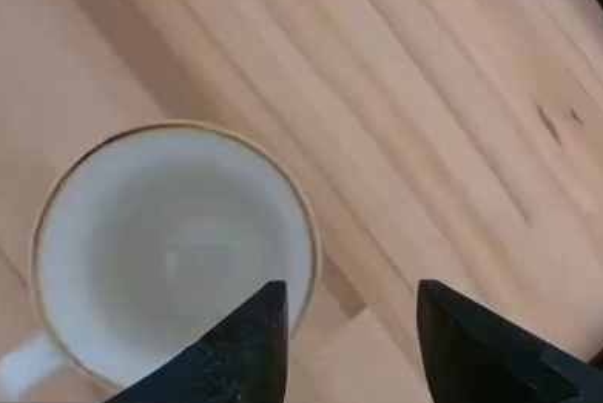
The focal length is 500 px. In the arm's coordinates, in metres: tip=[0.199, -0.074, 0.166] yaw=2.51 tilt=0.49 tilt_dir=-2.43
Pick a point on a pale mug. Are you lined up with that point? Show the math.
Pale mug: at (202, 243)
Going straight down, the gripper lands at: (297, 279)
Gap right in the image ≈ -0.053 m
Gap up in the image ≈ 0.020 m
Image right, in the arm's axes = (cos(yaw), sin(yaw)) = (cos(2.51), sin(2.51)) = (-0.807, 0.590)
Image up, in the arm's axes = (-sin(yaw), cos(yaw)) = (-0.590, -0.807)
Move = gap right · image right + gap up · image up = -0.053 · (-0.807, 0.590) + 0.020 · (-0.590, -0.807) = (0.031, -0.047) m
Target = tip + move = (0.199, -0.074) + (0.031, -0.047) = (0.230, -0.121) m
Length of the move = √(0.031² + (-0.047)²) = 0.056 m
Lined up (within 0.02 m)? 0.056 ≥ 0.02, so no
